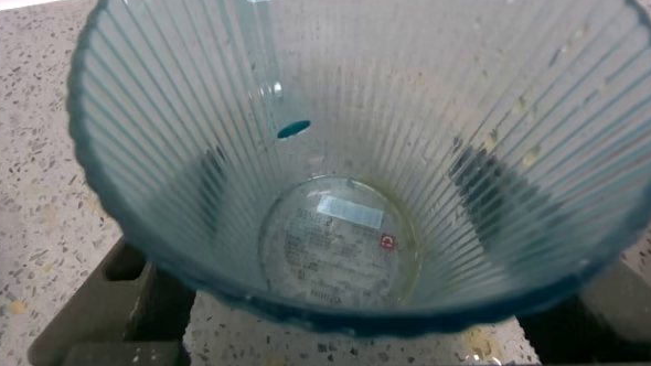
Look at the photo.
Question: Hey, which is nearer the camera, the cup seen at (341, 122) or the spot at pixel (564, 359)? Tell me briefly.
Answer: The spot at pixel (564, 359) is nearer the lens.

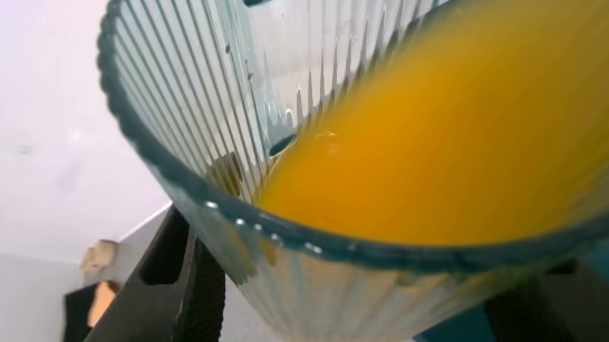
Question: Hey, which is nearer the camera, the spot at pixel (39, 156) or the spot at pixel (46, 99)? Tell me briefly.
Answer: The spot at pixel (46, 99) is nearer the lens.

